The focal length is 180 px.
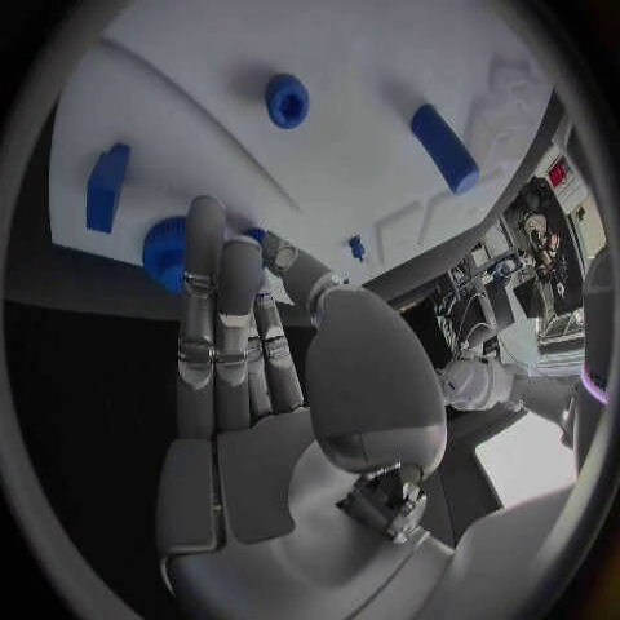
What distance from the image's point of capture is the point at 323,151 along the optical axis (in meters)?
0.080

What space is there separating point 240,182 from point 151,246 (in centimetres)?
6.2

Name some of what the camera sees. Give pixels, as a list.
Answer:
- ring (288,98)
- board (195,105)
- cylinder (444,145)
- block (106,185)

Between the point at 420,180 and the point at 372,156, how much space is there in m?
0.061

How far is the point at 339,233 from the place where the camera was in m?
0.155

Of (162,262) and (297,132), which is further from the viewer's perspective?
(162,262)

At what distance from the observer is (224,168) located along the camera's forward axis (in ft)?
0.237

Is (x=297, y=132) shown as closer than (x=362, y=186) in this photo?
Yes

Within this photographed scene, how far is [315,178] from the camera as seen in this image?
0.096 meters

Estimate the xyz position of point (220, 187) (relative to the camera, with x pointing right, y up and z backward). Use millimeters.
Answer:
(-47, 54, -81)

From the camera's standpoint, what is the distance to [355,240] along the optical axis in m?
0.166

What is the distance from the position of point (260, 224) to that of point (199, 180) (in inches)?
2.00

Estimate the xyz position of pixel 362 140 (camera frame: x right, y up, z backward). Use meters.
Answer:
(0.032, 0.075, -0.076)

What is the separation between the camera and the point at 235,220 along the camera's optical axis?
105 mm

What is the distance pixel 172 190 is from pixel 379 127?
4.45 inches

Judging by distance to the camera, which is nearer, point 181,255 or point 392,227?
point 181,255

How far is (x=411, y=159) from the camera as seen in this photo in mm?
91

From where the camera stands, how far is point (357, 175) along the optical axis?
9.9 cm
